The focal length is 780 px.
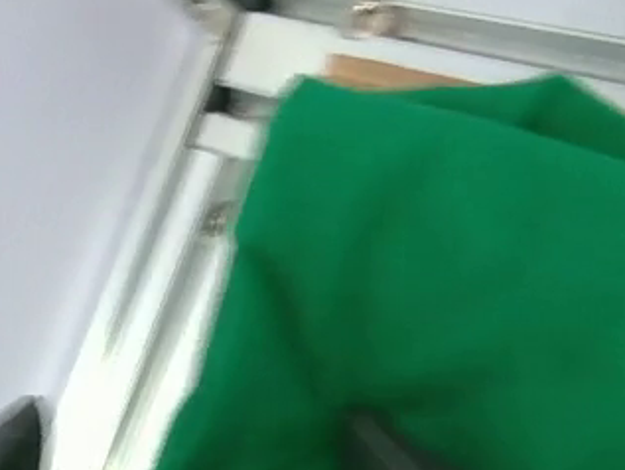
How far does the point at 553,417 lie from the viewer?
0.126 m

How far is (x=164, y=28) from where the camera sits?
22.6cm

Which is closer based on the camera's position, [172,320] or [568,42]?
[568,42]

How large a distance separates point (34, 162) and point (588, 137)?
13.7 cm

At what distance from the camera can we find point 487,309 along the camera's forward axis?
0.432 ft

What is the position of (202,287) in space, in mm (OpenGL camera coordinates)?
(-29, -14, -200)

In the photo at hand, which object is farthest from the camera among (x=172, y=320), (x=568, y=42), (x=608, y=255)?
(x=172, y=320)

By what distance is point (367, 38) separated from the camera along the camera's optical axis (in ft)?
0.605

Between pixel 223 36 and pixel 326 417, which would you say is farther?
pixel 223 36

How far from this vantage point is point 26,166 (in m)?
0.203

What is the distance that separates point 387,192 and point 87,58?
0.359 feet

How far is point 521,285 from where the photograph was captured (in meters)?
0.131

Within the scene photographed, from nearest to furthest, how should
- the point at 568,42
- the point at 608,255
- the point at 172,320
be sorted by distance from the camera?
1. the point at 608,255
2. the point at 568,42
3. the point at 172,320

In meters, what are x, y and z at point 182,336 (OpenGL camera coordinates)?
(-0.034, -0.027, -0.200)

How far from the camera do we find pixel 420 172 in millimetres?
140

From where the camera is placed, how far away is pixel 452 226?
0.137 meters

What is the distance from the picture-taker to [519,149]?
137 millimetres

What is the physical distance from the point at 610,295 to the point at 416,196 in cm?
3.5

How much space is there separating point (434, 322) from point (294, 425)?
0.098ft

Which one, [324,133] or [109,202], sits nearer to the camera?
[324,133]

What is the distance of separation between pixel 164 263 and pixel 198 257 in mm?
11

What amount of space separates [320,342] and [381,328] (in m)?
0.011

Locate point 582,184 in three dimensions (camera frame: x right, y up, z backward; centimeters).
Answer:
(4.3, 0.8, -13.3)
